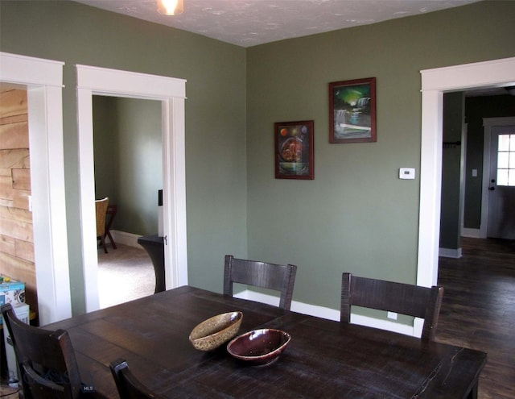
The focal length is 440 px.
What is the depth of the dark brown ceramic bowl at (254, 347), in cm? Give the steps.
Edges: (226, 347), (290, 342)
Real span ~ 24.1 cm
Span in the image = sqrt((290 - 226)**2 + (347 - 342)**2) = 64 px
Distance from the camera = focal length * real span / span in the image = 440 * 24.1 / 64 = 165.7 cm
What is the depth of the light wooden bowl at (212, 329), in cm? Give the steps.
Edges: (191, 344), (243, 315)
Real span ~ 23.1 cm
Span in the image = sqrt((243 - 191)**2 + (344 - 315)**2) = 60 px
Distance from the camera = focal length * real span / span in the image = 440 * 23.1 / 60 = 169.4 cm
